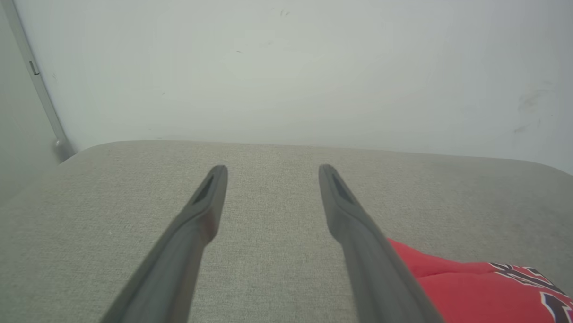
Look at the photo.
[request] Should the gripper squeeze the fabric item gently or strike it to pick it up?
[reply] Gently
[request] Depth estimate for the spot at (371, 148), please.
[reply] ~719 mm
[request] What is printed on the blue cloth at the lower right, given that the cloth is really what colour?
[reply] Red
[request] The spot at (277, 165) or the spot at (211, 65), which one's closer?
[reply] the spot at (277, 165)
[request] Please tell me whether the point @ (42, 92) or the garment @ (481, 296) is farther from the camera.
[reply] the point @ (42, 92)
[request] Let me know the depth of the spot at (274, 219).
[reply] ~300 mm
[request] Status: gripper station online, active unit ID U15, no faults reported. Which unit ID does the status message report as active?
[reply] Unit U15
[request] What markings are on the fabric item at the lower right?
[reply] Black and white graphics
